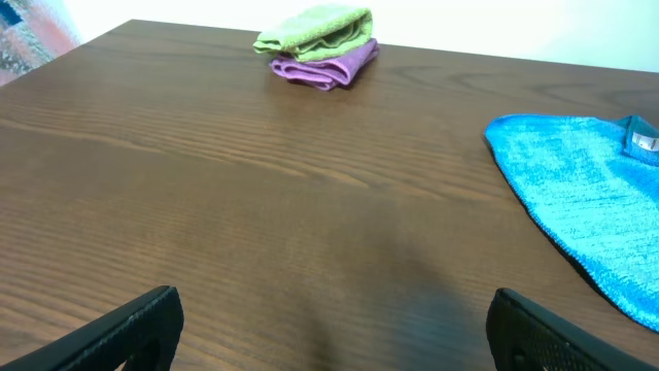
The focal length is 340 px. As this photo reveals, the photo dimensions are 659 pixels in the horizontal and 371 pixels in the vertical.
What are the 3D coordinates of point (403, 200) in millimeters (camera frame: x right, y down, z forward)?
(66, 13, 313)

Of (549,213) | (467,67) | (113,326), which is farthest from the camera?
(467,67)

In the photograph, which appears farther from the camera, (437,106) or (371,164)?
(437,106)

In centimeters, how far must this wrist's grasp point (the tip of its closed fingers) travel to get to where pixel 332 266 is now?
17.0

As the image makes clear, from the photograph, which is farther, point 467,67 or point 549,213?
point 467,67

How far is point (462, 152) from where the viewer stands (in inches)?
14.35

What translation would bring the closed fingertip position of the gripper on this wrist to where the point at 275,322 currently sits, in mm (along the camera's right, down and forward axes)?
(-38, 60, 136)

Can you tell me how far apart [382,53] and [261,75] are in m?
0.20

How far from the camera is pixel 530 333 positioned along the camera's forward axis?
75 millimetres

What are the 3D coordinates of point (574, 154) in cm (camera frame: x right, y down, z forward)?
(26.0, -3.5, 35.6)

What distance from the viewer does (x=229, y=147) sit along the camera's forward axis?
0.37 meters

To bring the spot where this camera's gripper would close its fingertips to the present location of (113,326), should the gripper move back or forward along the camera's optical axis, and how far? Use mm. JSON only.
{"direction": "back", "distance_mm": 27}

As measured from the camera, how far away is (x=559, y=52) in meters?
0.54

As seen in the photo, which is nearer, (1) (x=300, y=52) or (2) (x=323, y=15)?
(1) (x=300, y=52)

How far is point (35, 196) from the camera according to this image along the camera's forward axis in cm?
31.2

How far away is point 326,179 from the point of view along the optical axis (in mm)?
332

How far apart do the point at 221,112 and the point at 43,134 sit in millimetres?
200

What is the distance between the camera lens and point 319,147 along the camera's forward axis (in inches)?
14.50

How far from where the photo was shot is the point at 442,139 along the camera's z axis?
381 mm

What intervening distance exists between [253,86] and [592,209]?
1.365ft

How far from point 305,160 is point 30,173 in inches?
10.91

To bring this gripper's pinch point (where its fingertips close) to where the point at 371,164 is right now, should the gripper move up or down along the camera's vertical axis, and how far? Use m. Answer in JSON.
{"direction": "up", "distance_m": 0.057}

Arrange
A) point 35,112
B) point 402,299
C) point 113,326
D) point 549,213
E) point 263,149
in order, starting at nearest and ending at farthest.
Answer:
point 113,326 → point 402,299 → point 549,213 → point 263,149 → point 35,112

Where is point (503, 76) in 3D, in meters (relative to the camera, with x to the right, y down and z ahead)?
(0.254, -0.163, 0.493)

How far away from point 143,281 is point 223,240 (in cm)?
6.5

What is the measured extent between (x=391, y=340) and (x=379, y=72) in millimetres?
388

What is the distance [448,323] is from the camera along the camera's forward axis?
23.1 centimetres
